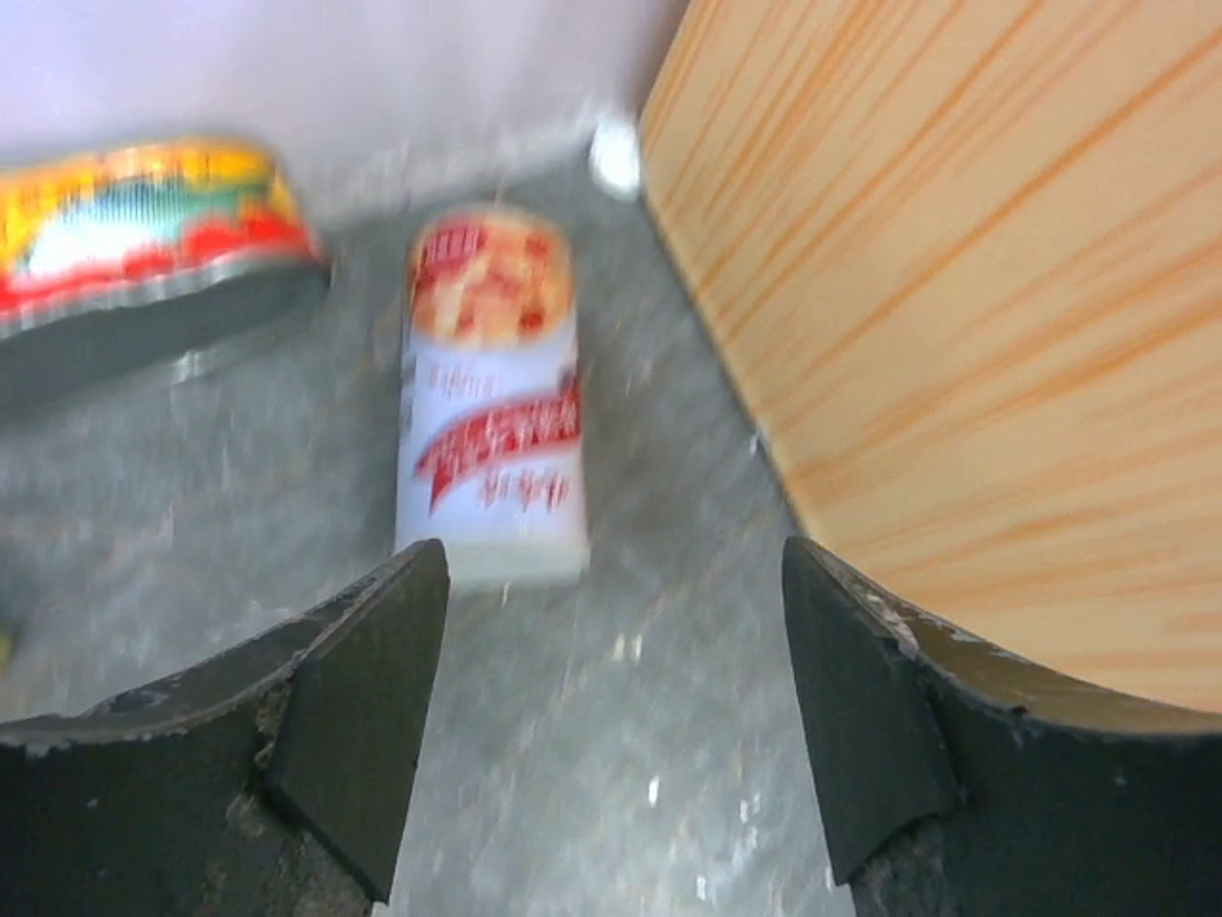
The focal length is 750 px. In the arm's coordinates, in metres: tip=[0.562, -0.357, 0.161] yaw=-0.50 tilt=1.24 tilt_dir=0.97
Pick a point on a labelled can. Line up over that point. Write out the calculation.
Labelled can: at (489, 449)
Going straight down, the gripper lands at: (504, 634)
Offset right in the picture ≈ -0.015 m
Offset up in the picture ≈ 0.051 m
Picture right, in the arm's axes = (cos(yaw), sin(yaw)) = (cos(-0.50), sin(-0.50)) = (0.878, -0.479)
Picture up, in the arm's axes = (-sin(yaw), cos(yaw)) = (0.479, 0.878)
Move = offset right × picture right + offset up × picture up = -0.015 × (0.878, -0.479) + 0.051 × (0.479, 0.878) = (0.011, 0.052) m
Target = tip + move = (0.562, -0.357) + (0.011, 0.052) = (0.573, -0.305) m
Distance to move = √(0.011² + 0.052²) = 0.053 m
Already lined up (within 0.02 m)? 0.053 ≥ 0.02, so no
